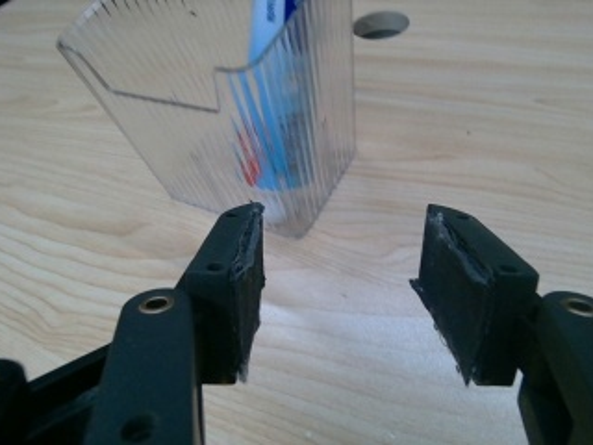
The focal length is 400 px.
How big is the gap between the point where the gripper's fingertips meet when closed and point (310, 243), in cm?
10.4

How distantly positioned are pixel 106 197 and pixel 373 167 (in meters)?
0.177

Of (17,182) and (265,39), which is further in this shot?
(17,182)

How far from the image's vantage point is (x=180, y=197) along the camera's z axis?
0.823ft

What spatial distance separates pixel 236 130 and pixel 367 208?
0.300 ft

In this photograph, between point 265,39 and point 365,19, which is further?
point 365,19

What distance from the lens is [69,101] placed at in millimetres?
365

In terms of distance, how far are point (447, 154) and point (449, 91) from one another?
0.062 meters

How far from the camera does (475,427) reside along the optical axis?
0.149 metres

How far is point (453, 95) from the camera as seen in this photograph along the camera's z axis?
26.8 centimetres

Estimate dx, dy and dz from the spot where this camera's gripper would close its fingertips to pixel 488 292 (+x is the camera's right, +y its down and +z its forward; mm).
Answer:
(22, 6, -41)

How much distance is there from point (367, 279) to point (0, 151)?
12.64 inches

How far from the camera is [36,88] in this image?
393 millimetres

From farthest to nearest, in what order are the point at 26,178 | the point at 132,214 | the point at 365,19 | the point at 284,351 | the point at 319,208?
the point at 365,19 > the point at 26,178 > the point at 132,214 > the point at 319,208 > the point at 284,351

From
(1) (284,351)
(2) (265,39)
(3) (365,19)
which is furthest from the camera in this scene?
(3) (365,19)

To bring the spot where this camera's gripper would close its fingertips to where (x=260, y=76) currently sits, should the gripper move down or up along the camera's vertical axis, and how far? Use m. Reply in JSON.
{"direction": "up", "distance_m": 0.057}

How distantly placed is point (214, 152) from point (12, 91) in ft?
1.094

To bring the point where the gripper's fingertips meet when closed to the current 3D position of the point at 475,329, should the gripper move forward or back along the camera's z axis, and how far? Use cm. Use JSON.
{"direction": "back", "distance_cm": 3.7}

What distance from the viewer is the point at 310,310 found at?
0.193 metres

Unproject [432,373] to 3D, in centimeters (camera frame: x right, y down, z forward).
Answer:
(5.6, 6.2, 16.4)

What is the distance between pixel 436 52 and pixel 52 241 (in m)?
0.299

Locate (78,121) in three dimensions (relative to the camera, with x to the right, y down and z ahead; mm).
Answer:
(-181, -84, 340)

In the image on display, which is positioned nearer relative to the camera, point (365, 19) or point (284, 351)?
point (284, 351)

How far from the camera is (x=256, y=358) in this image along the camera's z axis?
18.4 centimetres

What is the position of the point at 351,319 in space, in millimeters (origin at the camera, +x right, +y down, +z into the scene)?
(25, 45, 185)

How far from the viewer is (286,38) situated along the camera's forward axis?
0.144 meters

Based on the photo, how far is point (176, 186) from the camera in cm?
23.9
